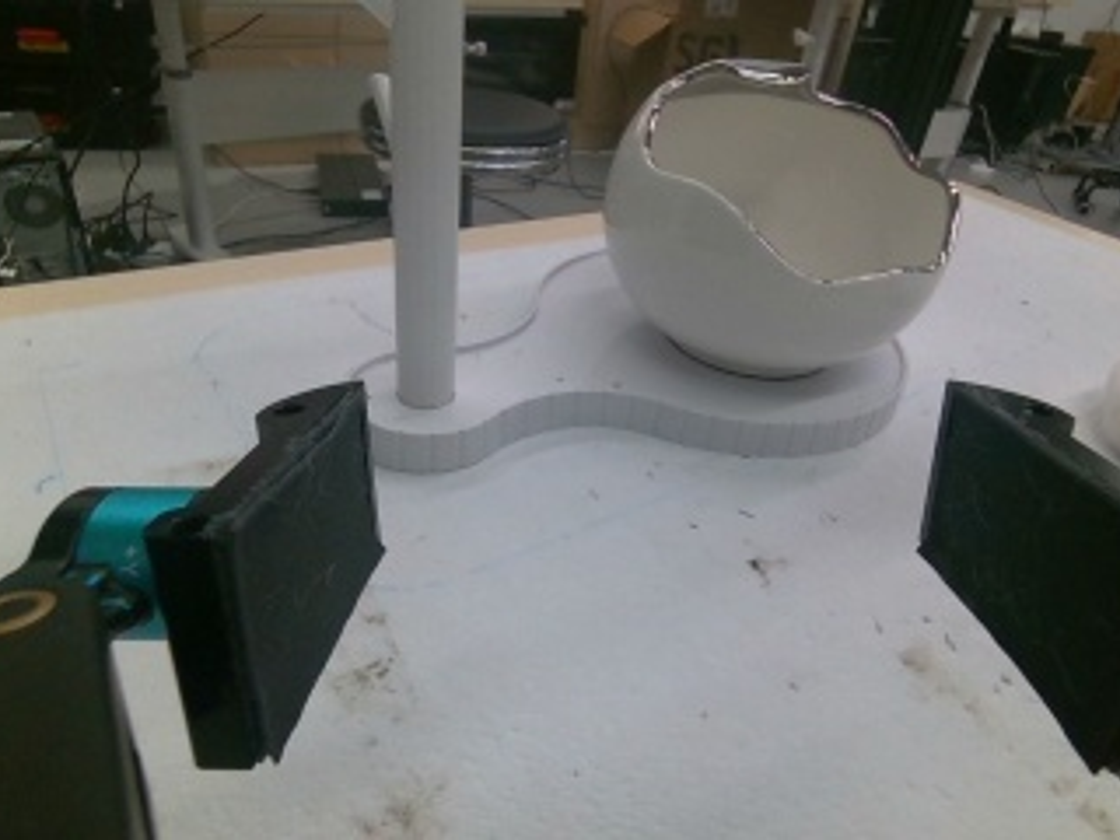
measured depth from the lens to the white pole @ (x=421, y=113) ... 0.214 m
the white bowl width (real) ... 0.123 m
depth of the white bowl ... 0.350 m
